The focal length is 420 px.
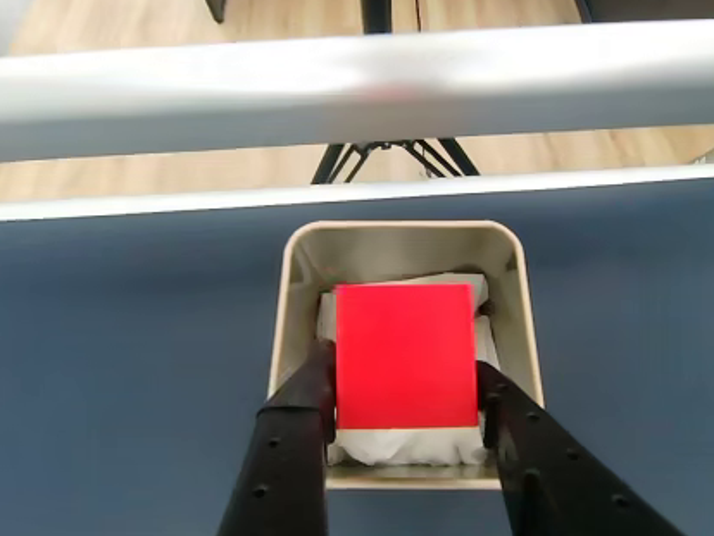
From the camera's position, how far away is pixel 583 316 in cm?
22.3

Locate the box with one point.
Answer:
[304,249]

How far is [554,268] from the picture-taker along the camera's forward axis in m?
0.231

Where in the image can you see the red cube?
(406, 354)

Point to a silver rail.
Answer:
(402, 83)

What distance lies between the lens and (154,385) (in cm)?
23.8

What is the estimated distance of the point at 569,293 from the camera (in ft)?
0.744

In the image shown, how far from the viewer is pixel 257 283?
24.7 centimetres

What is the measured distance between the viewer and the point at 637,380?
21.2cm
